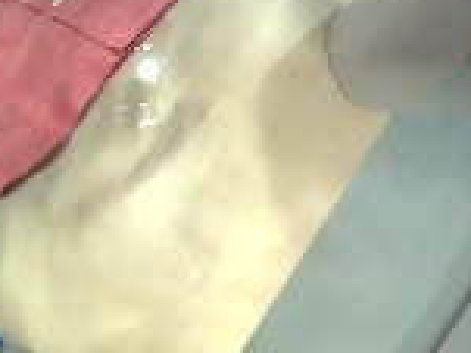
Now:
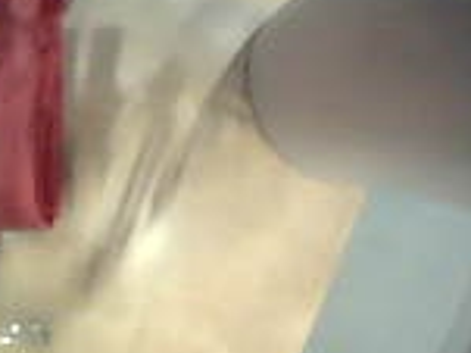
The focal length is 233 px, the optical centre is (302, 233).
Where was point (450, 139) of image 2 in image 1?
[423, 55]
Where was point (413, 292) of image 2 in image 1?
[407, 257]
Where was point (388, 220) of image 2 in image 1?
[395, 196]
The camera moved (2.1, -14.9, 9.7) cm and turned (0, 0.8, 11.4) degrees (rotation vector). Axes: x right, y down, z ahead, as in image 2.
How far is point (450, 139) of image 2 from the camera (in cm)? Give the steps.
Match in image 1: (423, 55)
Lens distortion: too large to triangulate
Estimated depth ≈ 7.2 cm
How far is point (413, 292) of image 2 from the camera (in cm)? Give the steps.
Match in image 1: (407, 257)
Lens distortion: too large to triangulate
Estimated depth ≈ 59.3 cm
